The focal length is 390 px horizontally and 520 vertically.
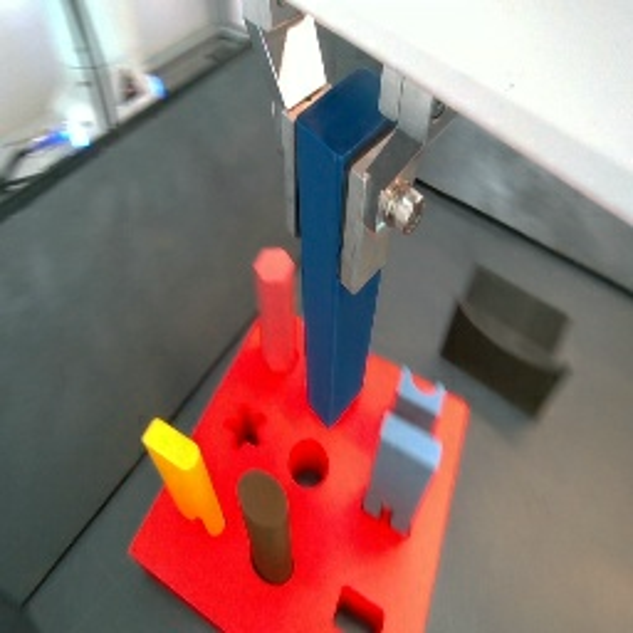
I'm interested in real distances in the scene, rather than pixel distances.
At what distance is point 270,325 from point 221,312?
130 mm

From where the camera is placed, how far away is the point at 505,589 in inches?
13.69

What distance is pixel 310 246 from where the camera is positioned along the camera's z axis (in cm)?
15.4

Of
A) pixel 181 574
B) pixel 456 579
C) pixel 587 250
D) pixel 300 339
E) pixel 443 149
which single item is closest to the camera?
pixel 181 574

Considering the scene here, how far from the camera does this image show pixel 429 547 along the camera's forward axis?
0.318 m

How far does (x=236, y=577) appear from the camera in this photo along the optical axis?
1.002 ft

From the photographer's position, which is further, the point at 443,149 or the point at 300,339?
the point at 443,149

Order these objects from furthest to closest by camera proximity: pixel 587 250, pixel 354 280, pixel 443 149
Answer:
pixel 443 149 > pixel 587 250 > pixel 354 280

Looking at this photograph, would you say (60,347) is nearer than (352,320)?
No

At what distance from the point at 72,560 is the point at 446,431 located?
362mm

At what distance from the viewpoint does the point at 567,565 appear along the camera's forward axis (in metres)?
0.358

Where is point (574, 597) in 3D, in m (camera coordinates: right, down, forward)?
(0.240, 0.188, 0.346)

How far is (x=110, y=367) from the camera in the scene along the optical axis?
0.384 meters

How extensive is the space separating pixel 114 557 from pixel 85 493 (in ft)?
0.177

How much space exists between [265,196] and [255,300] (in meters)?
0.105

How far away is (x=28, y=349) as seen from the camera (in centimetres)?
34.0

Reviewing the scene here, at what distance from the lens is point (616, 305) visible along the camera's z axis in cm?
52.0

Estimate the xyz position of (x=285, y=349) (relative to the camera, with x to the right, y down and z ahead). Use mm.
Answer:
(-23, 22, 380)

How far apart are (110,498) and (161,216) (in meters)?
0.226

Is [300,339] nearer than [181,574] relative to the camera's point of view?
No

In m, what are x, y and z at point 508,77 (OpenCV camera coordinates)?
(0.034, -0.031, 0.066)

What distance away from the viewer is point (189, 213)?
1.460ft

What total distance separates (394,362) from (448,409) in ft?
0.323
